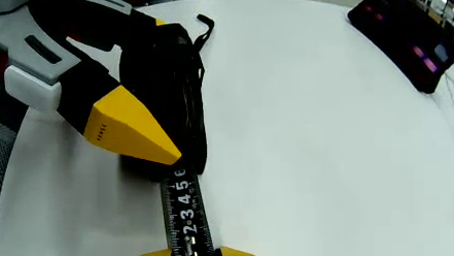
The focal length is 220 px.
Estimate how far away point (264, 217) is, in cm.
13.4
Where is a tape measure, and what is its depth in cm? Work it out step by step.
Position in the image: (187, 228)
Edges: (164, 222), (204, 213)
Size in pixels = √((204 − 164)² + (222 − 213)²) = 41 px
True size ≈ 2.5 cm
Distance = focal length × true size / size in pixels = 220 × 2.5 / 41 = 13.4 cm
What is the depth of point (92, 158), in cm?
17.7
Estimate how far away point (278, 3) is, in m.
0.336
